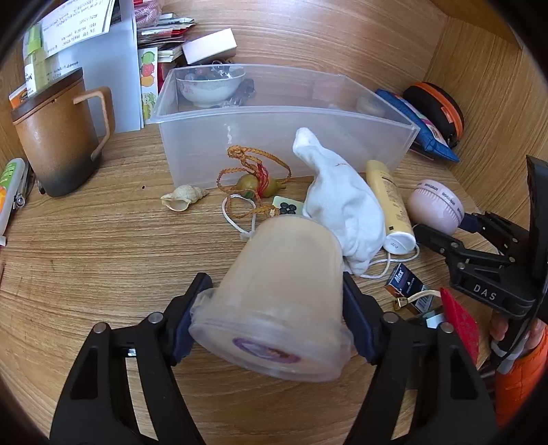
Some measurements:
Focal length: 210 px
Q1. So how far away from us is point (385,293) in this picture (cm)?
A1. Approximately 13.8 cm.

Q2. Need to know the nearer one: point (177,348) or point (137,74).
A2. Point (177,348).

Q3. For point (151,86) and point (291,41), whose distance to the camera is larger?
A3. Point (291,41).

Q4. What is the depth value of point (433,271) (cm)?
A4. Approximately 15.7 cm.

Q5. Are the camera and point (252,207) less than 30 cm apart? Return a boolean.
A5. True

